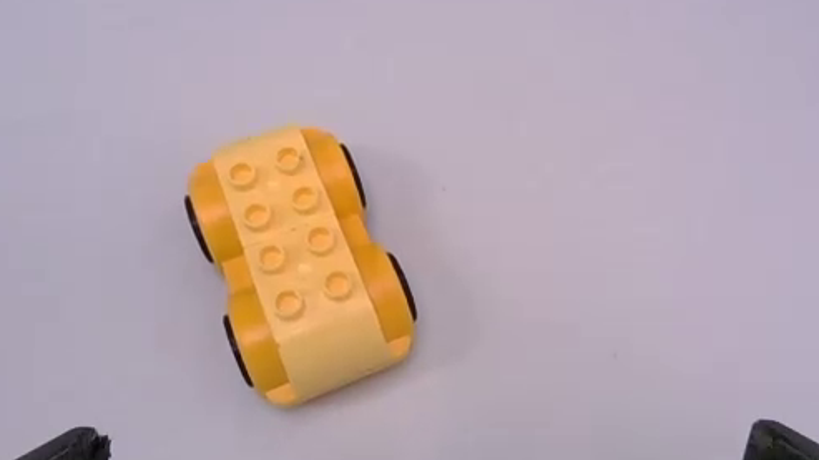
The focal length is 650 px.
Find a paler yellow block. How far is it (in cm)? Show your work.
Position in the image: (323, 311)
Edges: (251, 138), (346, 385)
Span in the image = sqrt((346 - 251)^2 + (385 - 138)^2) = 265 px
True span: about 8.8 cm
Distance = focal length * true span / span in the image = 650 * 8.8 / 265 = 21.6 cm
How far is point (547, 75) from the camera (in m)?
0.287
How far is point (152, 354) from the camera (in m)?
0.229
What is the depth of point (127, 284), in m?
0.239
